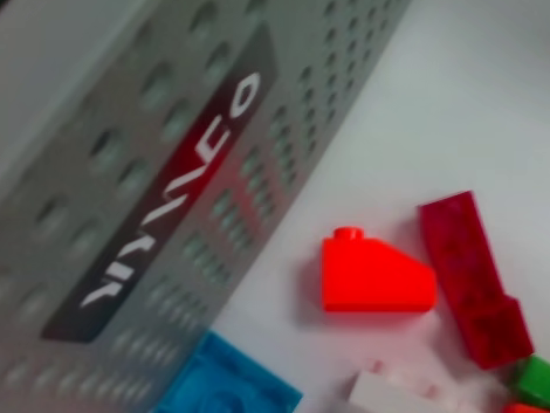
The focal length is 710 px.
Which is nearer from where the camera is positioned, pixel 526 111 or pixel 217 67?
pixel 217 67

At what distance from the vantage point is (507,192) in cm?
21.3

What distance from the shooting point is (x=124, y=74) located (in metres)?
0.080

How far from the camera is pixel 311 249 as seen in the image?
0.700 feet

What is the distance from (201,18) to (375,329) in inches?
5.37

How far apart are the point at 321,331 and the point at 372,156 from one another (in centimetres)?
5.6

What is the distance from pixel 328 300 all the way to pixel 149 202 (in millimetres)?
98

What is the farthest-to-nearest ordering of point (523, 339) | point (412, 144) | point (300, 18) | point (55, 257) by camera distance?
point (412, 144) → point (523, 339) → point (300, 18) → point (55, 257)

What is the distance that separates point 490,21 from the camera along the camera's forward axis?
0.229 m

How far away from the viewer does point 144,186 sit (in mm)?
102

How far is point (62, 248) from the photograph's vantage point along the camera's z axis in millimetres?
91

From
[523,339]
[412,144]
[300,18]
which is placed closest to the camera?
[300,18]

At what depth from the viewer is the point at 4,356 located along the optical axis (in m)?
0.095

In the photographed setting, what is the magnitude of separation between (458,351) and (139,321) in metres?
0.104

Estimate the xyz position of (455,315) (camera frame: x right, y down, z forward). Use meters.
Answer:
(0.051, 0.031, 0.200)

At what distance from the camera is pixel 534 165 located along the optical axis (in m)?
0.215

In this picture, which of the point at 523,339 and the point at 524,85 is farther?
the point at 524,85

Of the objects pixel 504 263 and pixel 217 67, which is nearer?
pixel 217 67

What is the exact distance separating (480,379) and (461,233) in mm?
41

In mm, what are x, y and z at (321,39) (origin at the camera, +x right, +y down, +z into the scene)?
(9, -33, 141)

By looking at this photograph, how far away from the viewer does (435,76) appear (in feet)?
0.739

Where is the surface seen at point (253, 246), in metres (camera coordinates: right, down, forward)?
(-0.006, 0.010, 0.185)

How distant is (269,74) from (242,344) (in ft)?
0.346
